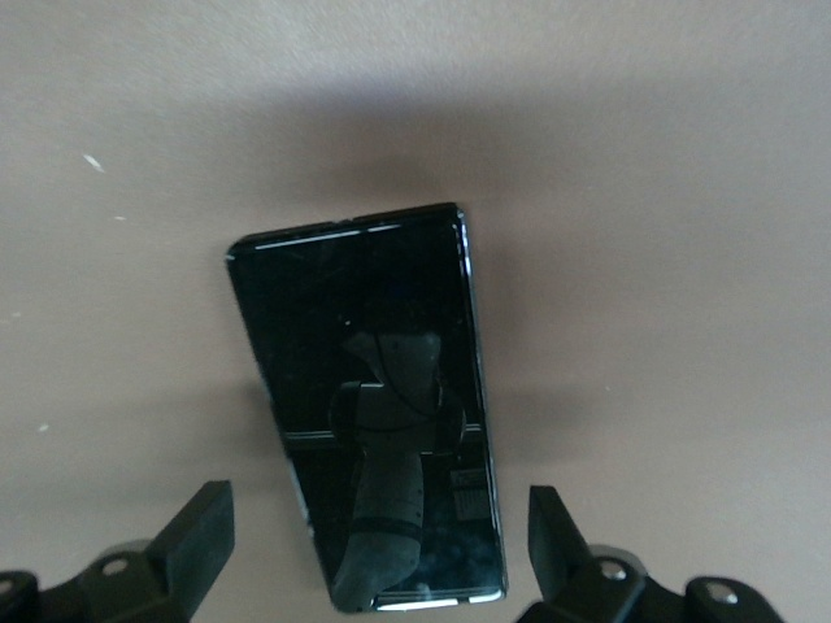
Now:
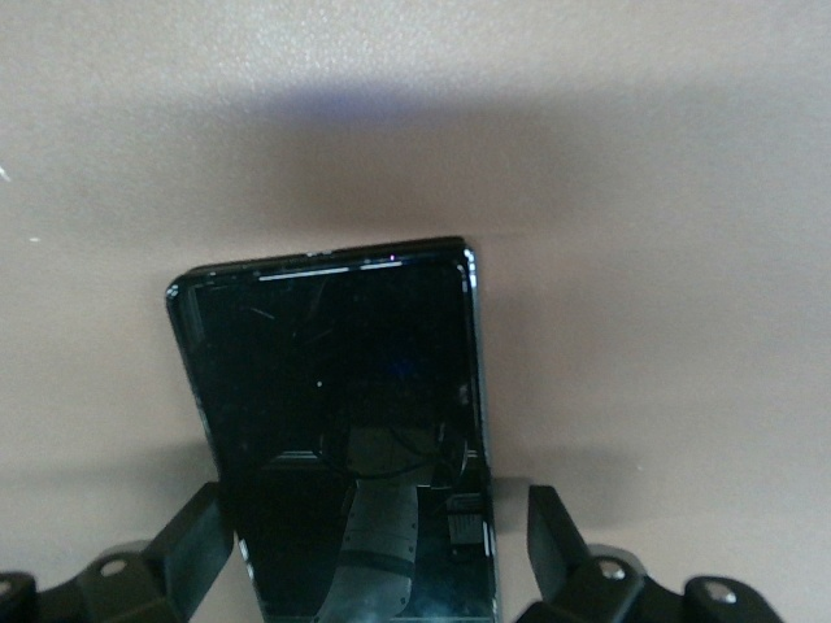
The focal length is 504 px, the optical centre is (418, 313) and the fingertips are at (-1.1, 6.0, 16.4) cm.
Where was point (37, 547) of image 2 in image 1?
[115, 476]
